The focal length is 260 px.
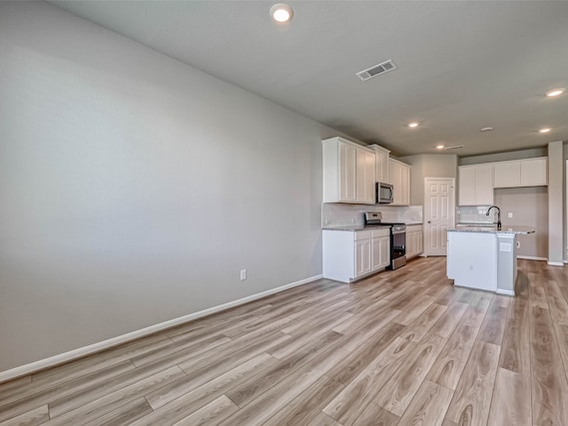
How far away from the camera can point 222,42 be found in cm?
245

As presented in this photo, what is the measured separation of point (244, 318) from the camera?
286 cm

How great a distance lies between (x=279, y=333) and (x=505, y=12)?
131 inches

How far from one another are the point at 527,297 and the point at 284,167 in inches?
150

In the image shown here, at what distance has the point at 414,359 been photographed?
2.03 m

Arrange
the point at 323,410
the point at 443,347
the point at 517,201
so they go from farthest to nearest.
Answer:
the point at 517,201 → the point at 443,347 → the point at 323,410

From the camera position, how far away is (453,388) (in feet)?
5.56

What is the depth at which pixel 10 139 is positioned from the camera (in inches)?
73.3

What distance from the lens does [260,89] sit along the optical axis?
335 cm

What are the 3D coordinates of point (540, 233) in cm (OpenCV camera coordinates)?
(623, 51, 616)

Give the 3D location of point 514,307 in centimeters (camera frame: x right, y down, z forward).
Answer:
(282, 116, 310)

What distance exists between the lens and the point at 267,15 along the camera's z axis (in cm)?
210

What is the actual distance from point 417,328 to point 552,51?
3.06m

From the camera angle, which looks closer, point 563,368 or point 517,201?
point 563,368

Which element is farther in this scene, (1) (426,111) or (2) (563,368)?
(1) (426,111)

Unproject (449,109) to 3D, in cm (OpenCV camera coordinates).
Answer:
(254, -159, 390)

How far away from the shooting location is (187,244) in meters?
2.78

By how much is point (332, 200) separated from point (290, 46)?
8.29ft

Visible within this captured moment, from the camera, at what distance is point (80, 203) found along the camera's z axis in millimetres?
2127

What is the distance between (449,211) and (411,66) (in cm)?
525

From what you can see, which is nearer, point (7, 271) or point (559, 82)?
point (7, 271)

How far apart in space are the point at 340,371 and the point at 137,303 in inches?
75.2

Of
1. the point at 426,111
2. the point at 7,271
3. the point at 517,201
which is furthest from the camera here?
the point at 517,201
